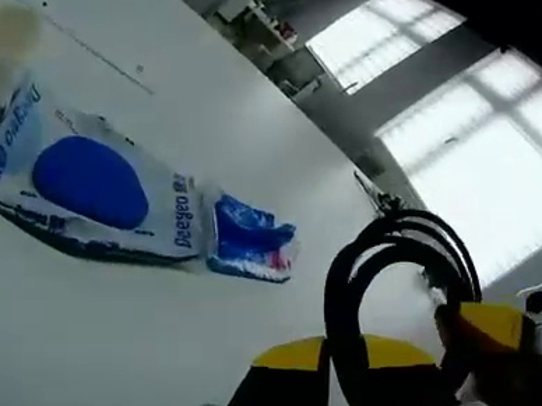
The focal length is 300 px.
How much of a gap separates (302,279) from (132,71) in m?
0.38

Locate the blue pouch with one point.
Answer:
(84, 180)

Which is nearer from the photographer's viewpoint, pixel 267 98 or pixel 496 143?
pixel 267 98

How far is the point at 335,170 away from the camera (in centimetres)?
102.1

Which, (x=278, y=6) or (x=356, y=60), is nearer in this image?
(x=356, y=60)

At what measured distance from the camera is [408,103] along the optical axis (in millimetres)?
2505

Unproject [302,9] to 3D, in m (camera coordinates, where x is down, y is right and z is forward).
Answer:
(-3.720, 0.378, 4.780)

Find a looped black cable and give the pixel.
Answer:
(394, 260)

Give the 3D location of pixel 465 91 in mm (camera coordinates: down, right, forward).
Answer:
(-1078, 1745, 2156)

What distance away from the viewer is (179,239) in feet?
0.83

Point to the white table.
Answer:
(56, 364)

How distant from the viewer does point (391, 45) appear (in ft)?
9.98

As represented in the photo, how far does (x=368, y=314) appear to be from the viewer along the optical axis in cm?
49.4

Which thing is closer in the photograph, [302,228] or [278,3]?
[302,228]

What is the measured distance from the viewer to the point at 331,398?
274 mm

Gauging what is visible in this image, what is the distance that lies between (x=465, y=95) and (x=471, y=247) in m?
1.45

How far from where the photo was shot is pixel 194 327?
22.3 centimetres

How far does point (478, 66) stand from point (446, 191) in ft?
4.62

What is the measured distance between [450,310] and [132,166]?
0.28 metres

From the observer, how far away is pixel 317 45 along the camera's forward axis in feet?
13.07
